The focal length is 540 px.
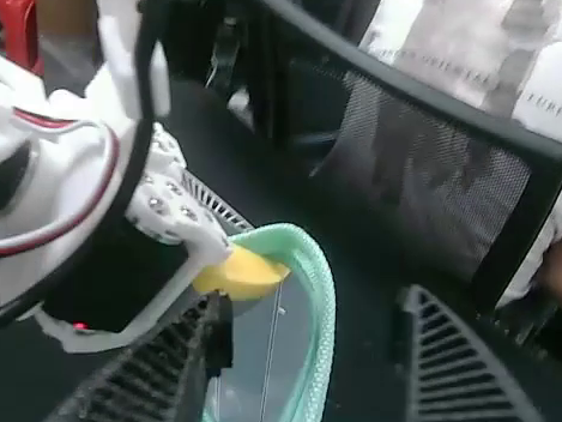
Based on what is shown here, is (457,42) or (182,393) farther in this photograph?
(457,42)

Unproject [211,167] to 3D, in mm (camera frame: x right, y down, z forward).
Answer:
(-74, -46, 574)

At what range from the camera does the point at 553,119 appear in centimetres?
53.4

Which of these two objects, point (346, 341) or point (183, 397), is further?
point (346, 341)

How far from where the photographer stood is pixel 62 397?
0.33 m

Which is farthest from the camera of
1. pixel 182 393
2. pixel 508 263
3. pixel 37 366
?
pixel 508 263

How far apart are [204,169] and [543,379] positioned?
1.203 feet

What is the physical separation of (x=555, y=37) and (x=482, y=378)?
540 millimetres

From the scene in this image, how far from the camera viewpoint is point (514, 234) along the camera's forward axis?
0.49m

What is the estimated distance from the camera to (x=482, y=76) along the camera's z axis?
1.876ft

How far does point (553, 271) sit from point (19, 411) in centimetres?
56.6

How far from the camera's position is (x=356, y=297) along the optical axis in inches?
18.80

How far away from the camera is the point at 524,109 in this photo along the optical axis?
1.787ft

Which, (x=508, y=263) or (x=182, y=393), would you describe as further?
(x=508, y=263)

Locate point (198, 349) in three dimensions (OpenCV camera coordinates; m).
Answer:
(-0.016, 0.027, 0.106)

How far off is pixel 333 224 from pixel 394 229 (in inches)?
2.83

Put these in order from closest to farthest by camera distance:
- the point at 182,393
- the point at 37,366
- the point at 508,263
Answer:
the point at 182,393, the point at 37,366, the point at 508,263

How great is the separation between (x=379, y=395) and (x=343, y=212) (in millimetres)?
217

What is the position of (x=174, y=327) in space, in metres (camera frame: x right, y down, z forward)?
(-0.021, 0.023, 0.107)

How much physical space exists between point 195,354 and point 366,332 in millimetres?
364

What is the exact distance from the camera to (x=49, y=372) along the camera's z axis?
1.130 feet

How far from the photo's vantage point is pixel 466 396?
9.1cm

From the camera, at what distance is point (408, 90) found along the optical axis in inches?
19.14
